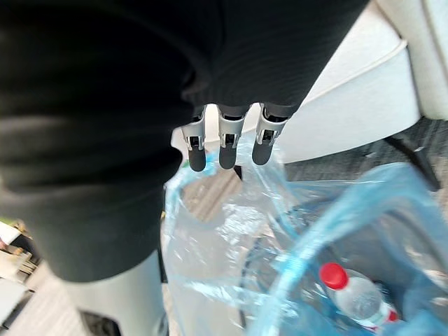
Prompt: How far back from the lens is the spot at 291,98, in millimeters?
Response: 79 millimeters

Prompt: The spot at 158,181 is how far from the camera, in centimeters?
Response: 6.0 centimeters

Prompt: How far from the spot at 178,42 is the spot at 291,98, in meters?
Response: 0.048 meters

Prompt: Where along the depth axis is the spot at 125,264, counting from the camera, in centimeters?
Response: 6.5 centimeters

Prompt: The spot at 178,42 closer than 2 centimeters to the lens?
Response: No

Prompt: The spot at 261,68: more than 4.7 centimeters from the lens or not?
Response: Yes

